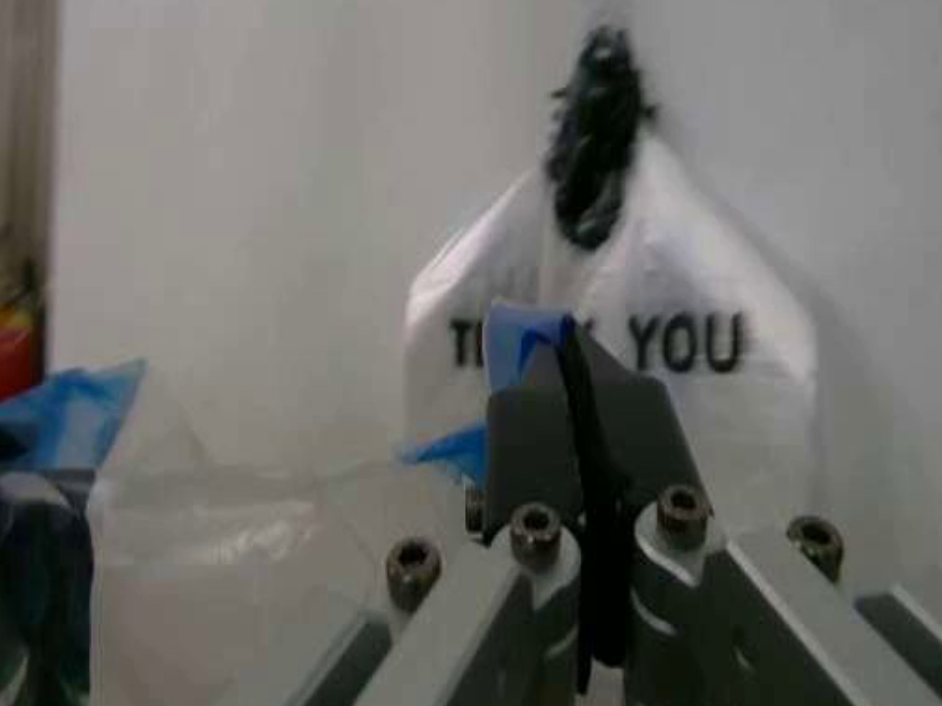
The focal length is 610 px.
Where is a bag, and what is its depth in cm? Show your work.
Position in the image: (674, 291)
Endpoints: (431, 261), (814, 366)
Span in pixels = sqrt((814 - 431)^2 + (366 - 261)^2) = 397 px
Real span ≈ 30.2 cm
Depth = focal length * real span / span in pixels = 610 * 30.2 / 397 = 46.4 cm
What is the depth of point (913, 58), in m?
0.396
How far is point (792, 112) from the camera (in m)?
0.428
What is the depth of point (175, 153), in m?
0.720
